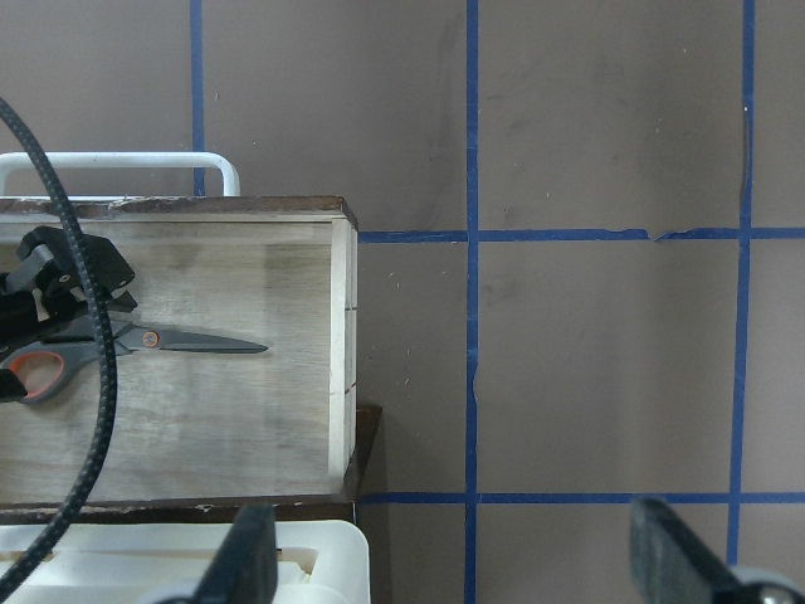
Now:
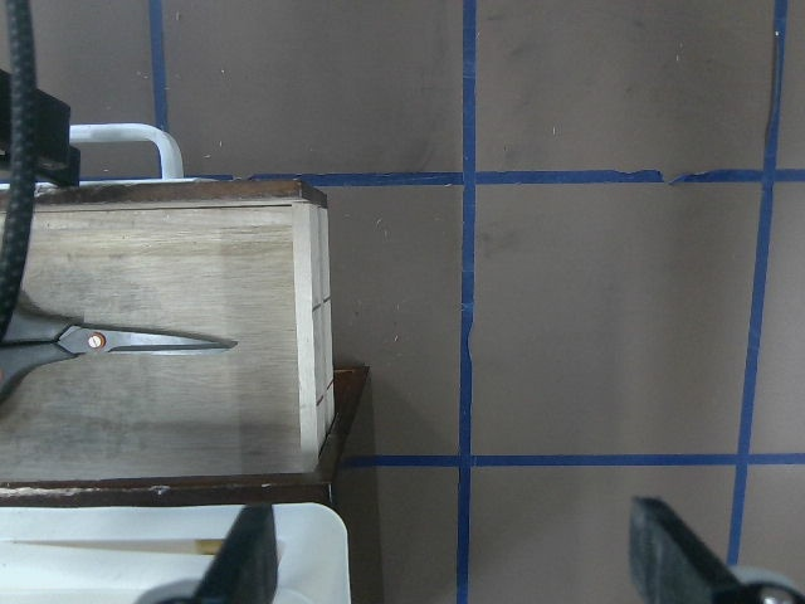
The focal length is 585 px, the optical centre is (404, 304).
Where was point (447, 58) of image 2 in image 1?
[452, 131]
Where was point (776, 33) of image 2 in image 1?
[745, 108]
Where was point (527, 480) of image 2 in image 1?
[530, 516]
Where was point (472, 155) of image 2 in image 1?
[475, 215]
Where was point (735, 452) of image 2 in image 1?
[727, 491]
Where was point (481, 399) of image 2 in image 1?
[486, 439]
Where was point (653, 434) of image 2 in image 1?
[648, 473]
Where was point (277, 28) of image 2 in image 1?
[303, 106]
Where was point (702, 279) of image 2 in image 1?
[688, 327]
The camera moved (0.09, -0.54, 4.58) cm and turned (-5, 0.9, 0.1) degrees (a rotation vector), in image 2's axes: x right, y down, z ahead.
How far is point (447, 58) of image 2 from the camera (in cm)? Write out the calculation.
Same point in image 1: (452, 131)
Lens distortion: small
Corrected for the turn = (452, 131) rotated by (5, -0.9, -0.1) degrees = (444, 74)
Disparity in y = 74 - 58 = 16 px
Pixels from centre = 74 - 304 = -230 px
Depth = (focal length * move down - pixels from centre * move ahead) / disparity = (585 * (-0.54) - (-230) * 4.58) / 16 = (-315.9 - (-1053.4)) / 16 = 737.5 / 16 = 46.1 cm
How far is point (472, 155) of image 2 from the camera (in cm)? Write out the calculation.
Same point in image 1: (475, 215)
Lens distortion: small
Corrected for the turn = (475, 215) rotated by (5, -0.9, -0.1) degrees = (467, 162)
Disparity in y = 162 - 155 = 7 px, too small to triangulate
Depth by eye ~ 46.4 cm
